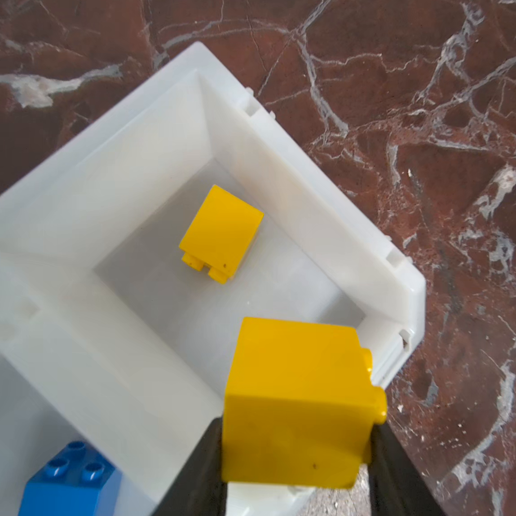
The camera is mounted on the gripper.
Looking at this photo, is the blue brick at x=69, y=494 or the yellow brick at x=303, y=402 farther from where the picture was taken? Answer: The blue brick.
